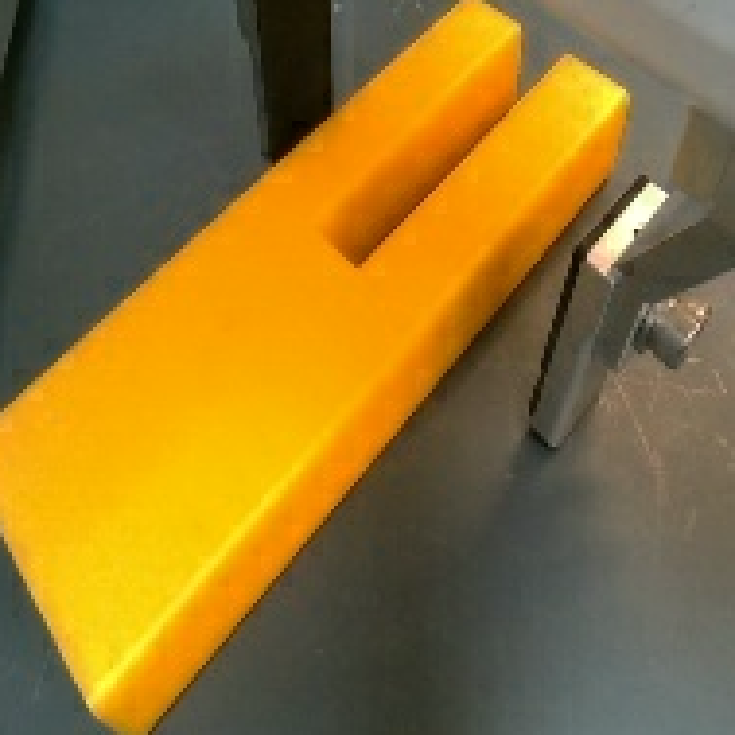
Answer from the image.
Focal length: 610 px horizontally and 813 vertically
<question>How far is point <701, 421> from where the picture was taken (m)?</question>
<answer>0.131 m</answer>
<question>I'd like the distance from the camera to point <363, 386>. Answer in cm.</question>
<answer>11.6 cm</answer>
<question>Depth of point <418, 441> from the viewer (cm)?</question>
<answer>13.3 cm</answer>
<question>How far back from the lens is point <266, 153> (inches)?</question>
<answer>6.4 in</answer>
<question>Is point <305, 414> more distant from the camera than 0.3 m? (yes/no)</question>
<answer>no</answer>
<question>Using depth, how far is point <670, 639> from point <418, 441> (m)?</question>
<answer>0.056 m</answer>
